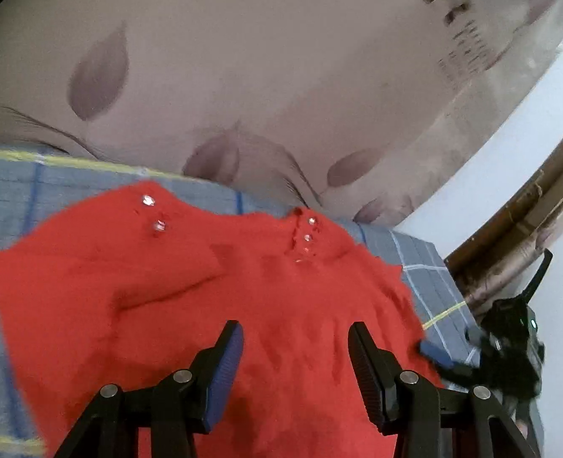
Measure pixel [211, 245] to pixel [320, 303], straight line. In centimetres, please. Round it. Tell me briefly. From pixel [211, 245] to pixel [320, 303] it is 11 centimetres.
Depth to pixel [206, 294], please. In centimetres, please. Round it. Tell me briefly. In this image, the depth of pixel [206, 294] is roughly 18 centimetres.
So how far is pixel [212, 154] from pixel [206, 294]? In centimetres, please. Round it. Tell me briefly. The Euclidean distance from pixel [212, 154] to pixel [206, 294] measures 15 centimetres.
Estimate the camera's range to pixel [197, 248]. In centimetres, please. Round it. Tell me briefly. The camera is separated from pixel [197, 248] by 21 centimetres.
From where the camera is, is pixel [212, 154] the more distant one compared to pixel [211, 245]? yes
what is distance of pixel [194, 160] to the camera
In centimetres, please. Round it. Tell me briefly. From the viewpoint of this photo, pixel [194, 160] is 26 centimetres away.
